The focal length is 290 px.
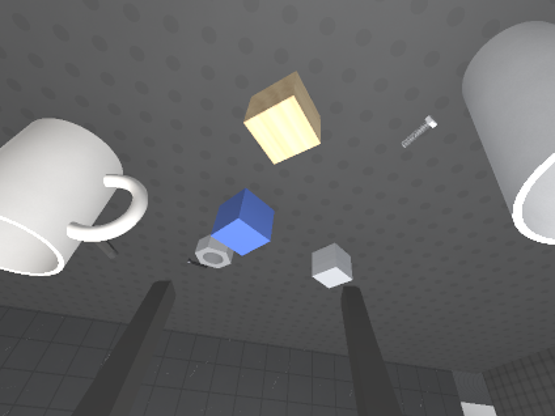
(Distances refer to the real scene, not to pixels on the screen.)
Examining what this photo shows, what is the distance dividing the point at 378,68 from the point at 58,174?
0.205m

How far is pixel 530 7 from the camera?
0.474 feet

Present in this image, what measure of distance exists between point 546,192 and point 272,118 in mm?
141

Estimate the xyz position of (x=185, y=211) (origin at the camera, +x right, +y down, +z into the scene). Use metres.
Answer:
(-0.084, 0.004, 0.274)

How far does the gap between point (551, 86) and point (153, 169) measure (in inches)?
9.50

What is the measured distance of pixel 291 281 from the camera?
0.348 meters

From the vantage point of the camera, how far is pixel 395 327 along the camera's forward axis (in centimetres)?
41.7

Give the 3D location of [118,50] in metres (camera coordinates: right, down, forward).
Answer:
(-0.091, -0.090, 0.180)

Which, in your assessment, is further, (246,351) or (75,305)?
(246,351)

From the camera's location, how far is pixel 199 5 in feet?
0.525

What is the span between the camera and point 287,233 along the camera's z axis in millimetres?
284

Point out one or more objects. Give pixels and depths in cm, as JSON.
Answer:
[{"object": "block", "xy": [284, 119], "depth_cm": 16.4}, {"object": "cube", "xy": [331, 266], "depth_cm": 27.2}, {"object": "bolt", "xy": [420, 130], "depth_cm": 18.9}, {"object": "mug", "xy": [42, 199], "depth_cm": 17.8}, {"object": "cup", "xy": [546, 114], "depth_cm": 10.1}, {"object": "nut", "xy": [212, 258], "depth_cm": 30.7}]

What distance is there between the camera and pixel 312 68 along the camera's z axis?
175mm

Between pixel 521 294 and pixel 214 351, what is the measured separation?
49.7 cm

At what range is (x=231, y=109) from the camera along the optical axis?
199mm

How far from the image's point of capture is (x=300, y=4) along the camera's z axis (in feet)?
0.507
